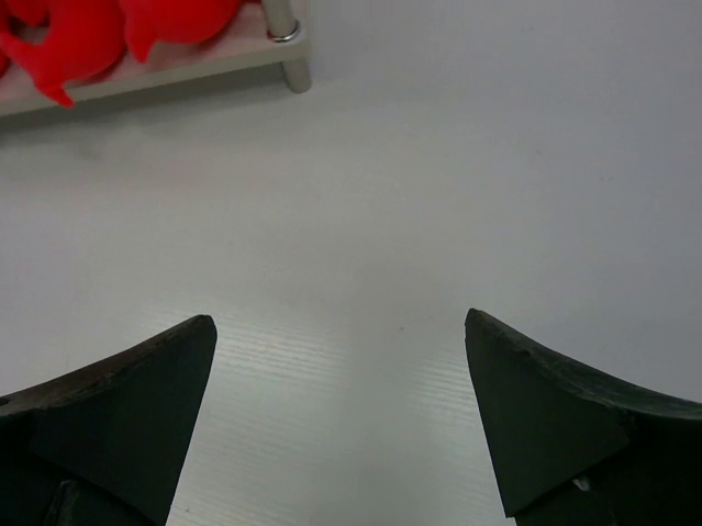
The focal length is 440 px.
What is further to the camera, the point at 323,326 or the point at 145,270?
the point at 145,270

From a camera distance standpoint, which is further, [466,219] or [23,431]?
[466,219]

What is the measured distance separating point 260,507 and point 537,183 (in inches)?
13.09

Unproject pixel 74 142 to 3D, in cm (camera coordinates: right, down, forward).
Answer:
(-28.4, -12.4, 44.4)

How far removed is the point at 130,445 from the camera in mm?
93

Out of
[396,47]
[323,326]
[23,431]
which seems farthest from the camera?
[396,47]

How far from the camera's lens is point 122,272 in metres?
0.382

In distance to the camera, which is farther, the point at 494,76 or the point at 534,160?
the point at 494,76

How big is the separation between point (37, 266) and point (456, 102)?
0.415m

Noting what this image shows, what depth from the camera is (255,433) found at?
320mm

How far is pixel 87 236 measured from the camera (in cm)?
40.0

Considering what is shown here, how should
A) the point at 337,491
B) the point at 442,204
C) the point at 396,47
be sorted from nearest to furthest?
the point at 337,491, the point at 442,204, the point at 396,47

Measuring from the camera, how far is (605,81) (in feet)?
1.298

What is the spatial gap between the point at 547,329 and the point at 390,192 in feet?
0.553

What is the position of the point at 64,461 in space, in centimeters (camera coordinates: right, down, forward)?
(-4.8, 3.3, 7.2)

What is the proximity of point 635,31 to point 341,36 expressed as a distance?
28.7 centimetres

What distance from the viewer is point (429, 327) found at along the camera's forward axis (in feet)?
1.093

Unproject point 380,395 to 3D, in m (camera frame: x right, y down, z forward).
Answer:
(0.022, 0.098, 0.319)

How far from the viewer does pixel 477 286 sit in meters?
0.340

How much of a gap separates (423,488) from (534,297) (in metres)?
0.162

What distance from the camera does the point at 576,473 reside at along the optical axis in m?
0.074

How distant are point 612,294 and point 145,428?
0.335m

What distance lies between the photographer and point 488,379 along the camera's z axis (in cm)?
12.3
